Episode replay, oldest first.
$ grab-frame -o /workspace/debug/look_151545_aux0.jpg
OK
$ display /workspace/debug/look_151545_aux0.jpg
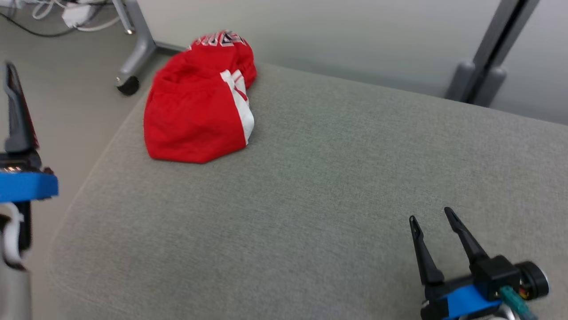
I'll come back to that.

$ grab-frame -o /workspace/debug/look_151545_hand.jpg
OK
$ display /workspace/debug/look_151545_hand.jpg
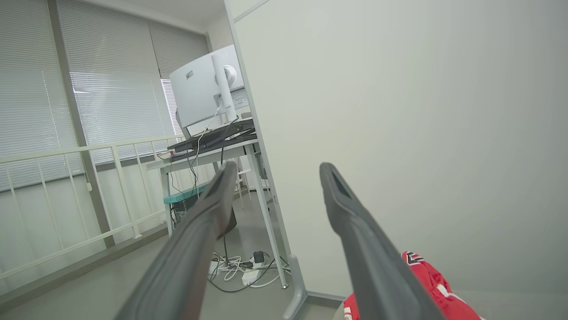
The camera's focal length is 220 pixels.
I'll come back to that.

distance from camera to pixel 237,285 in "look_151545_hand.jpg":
1226 millimetres
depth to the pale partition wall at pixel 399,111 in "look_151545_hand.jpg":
632 millimetres
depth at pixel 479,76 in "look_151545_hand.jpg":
528 millimetres
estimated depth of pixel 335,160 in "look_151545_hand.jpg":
754 millimetres
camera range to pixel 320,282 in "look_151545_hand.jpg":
882 millimetres
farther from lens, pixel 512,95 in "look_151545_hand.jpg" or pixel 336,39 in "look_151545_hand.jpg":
Pixel 336,39 in "look_151545_hand.jpg"
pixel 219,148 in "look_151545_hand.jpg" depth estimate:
1130 millimetres
